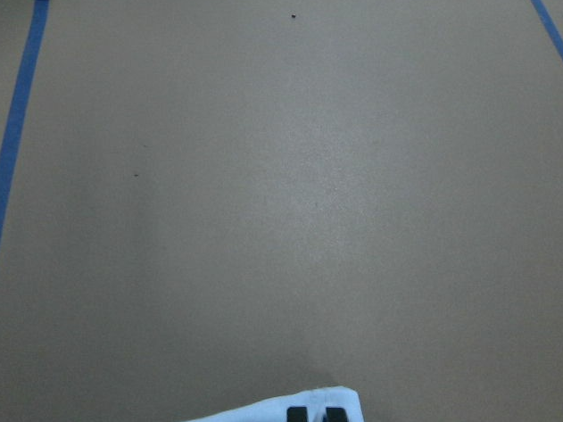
Input: Camera distance of point (75, 205) in mm? Leave out the unit.
Output: 235
Input: what's the gap in depth from point (421, 210) to point (165, 16)
Measure in mm. Leave out the unit.
Output: 57
Input: Tell me which of point (456, 147) and point (174, 217) sits nearer to the lens.
Output: point (174, 217)
Input: Depth reading at point (286, 85) in mm? Leave out the unit.
Output: 289
Input: Give me the depth of point (95, 267). Measure in mm. Leave out the unit.
Output: 220
Input: Estimate the real-world distance between point (421, 210) and point (174, 217). Measure in mm. Leave out the unit.
Output: 148
Input: How distant is point (95, 267) from point (75, 205) in mm? Leave out the unit.
Output: 41
